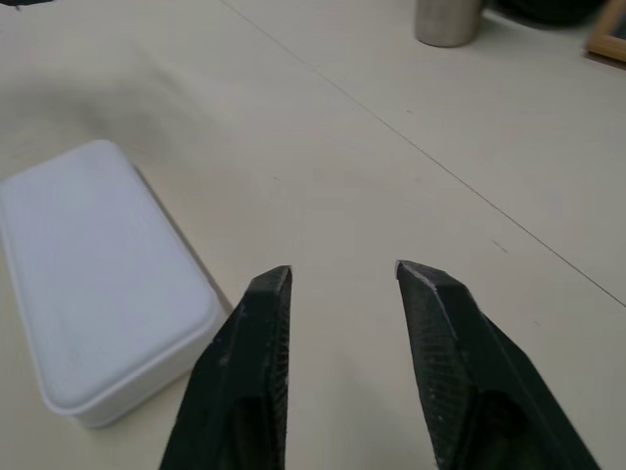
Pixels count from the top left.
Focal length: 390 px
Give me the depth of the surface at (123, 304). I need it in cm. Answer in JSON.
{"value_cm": 19.2}
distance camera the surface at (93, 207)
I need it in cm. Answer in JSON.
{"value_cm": 23.8}
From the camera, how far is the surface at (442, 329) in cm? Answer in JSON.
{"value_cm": 6.9}
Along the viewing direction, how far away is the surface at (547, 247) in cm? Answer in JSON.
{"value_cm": 23.7}
